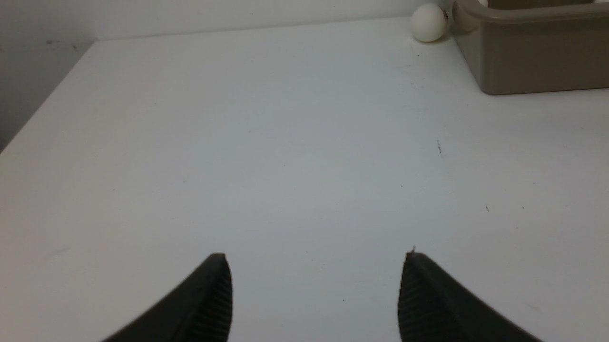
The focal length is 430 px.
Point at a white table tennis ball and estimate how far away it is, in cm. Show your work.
Position in the image: (430, 18)
Edges: (411, 23), (447, 23)
Span in the image = 447 − 411 = 36 px
Real span ≈ 3.7 cm
Depth = focal length × real span / span in the image = 430 × 3.7 / 36 = 44.2 cm
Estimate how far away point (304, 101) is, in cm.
40.6
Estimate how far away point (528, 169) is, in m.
0.32
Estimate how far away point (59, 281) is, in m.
0.28
